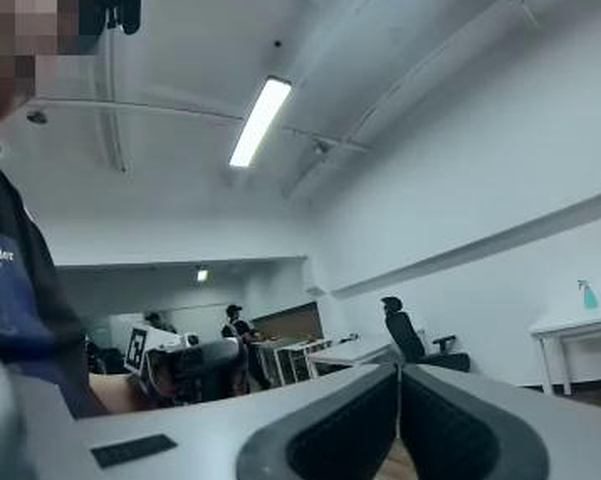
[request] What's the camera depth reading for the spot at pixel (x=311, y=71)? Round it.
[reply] 214 centimetres
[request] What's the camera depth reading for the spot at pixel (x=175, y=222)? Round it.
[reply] 343 centimetres
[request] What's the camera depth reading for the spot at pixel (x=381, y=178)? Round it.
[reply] 271 centimetres
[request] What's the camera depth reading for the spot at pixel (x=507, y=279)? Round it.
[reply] 154 centimetres
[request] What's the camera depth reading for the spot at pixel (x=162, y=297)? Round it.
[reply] 562 centimetres
